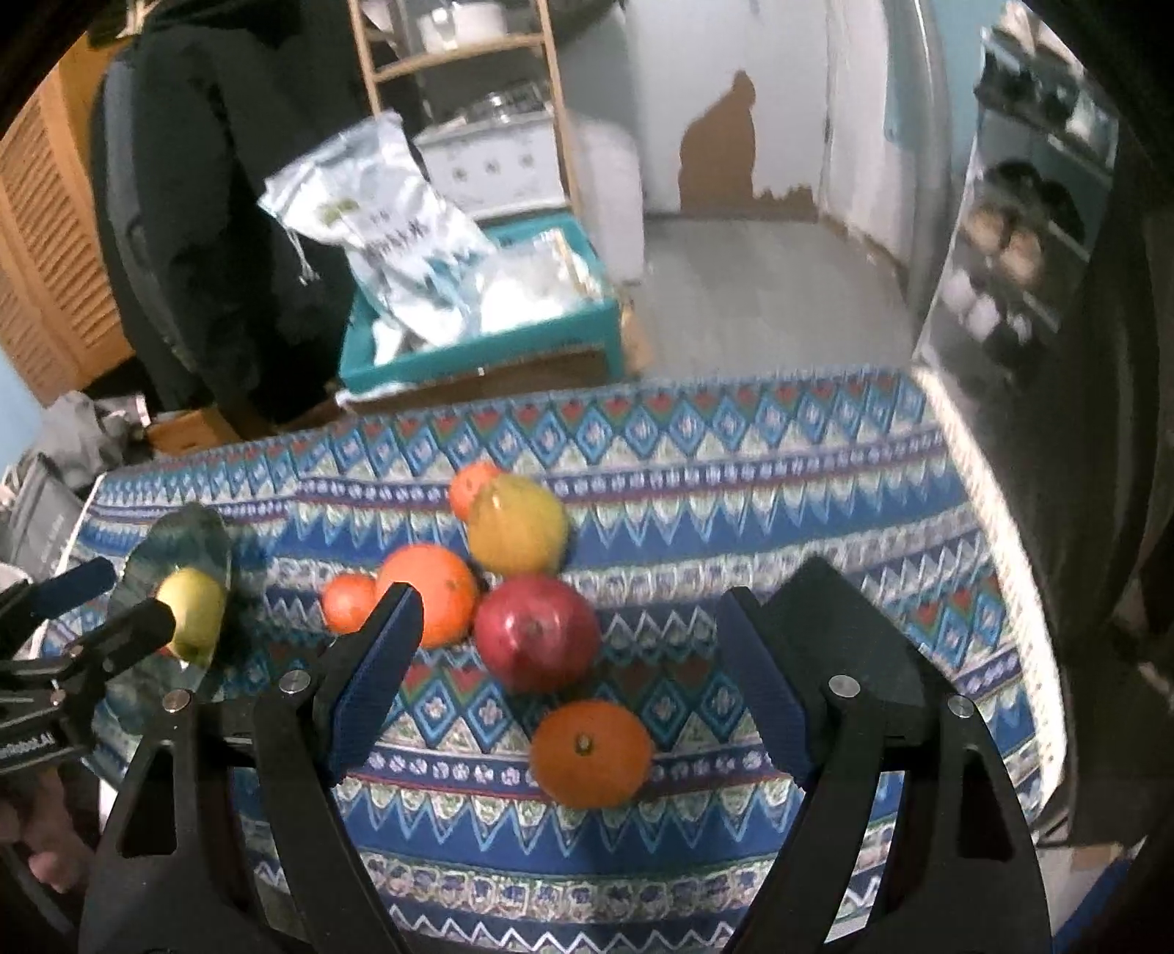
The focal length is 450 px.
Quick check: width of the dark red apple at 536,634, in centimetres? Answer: 6.7 centimetres.
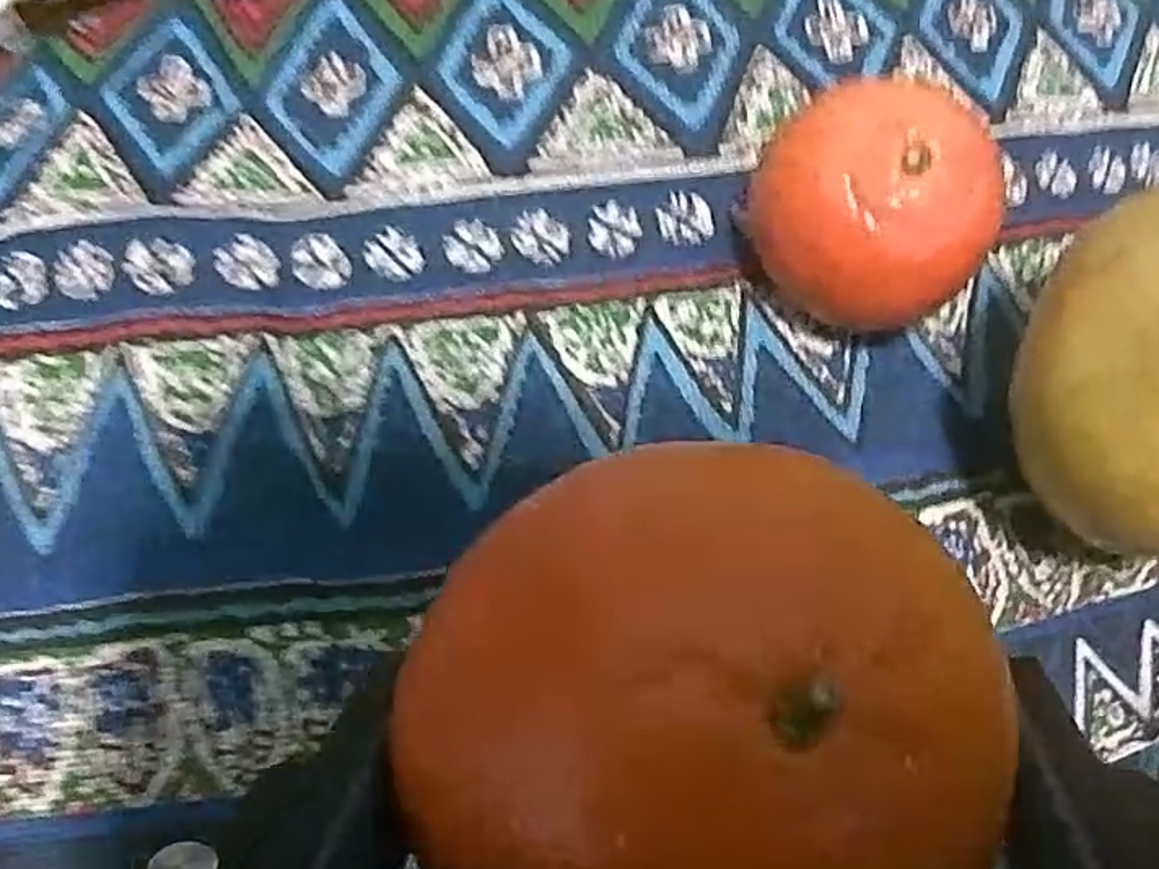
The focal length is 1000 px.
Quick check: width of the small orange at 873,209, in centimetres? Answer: 4.6 centimetres.
